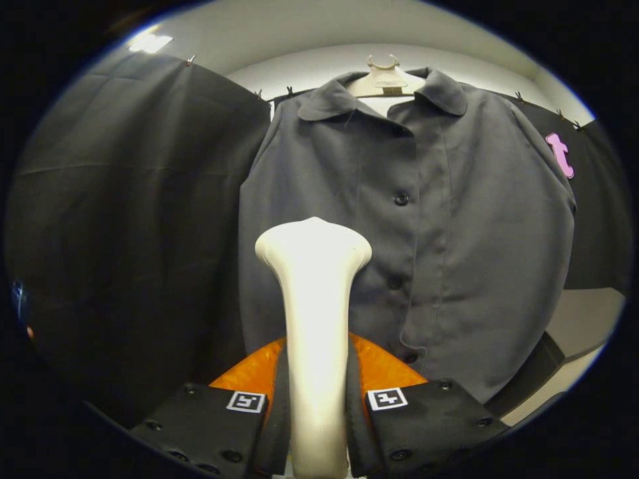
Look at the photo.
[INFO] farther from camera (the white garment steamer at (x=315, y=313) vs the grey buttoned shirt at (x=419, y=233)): the grey buttoned shirt
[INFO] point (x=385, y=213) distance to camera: 218 mm
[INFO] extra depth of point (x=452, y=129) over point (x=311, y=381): 111 mm
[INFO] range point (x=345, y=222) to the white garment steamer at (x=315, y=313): 142 mm
